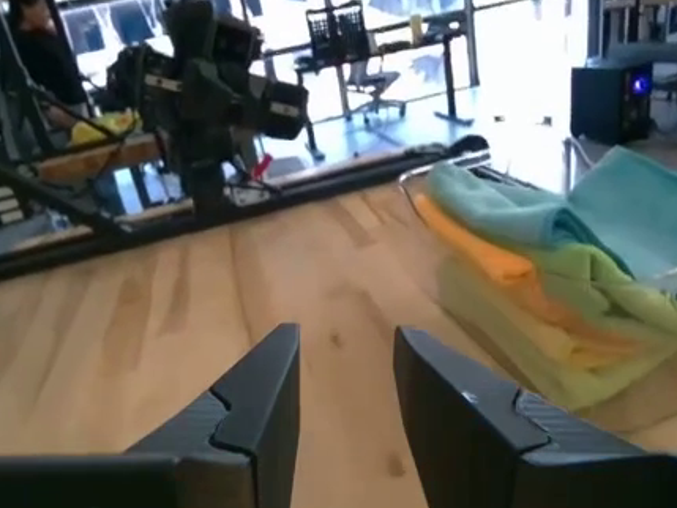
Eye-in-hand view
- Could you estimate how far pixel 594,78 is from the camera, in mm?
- Looks like 3637 mm.
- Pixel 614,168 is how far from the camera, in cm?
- About 41.4 cm.
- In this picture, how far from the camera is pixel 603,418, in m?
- I'd estimate 0.310 m.
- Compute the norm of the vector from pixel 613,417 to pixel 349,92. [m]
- roughly 4.698 m
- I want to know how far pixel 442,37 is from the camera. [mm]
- Roughly 4574 mm from the viewpoint.
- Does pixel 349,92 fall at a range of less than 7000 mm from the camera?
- Yes
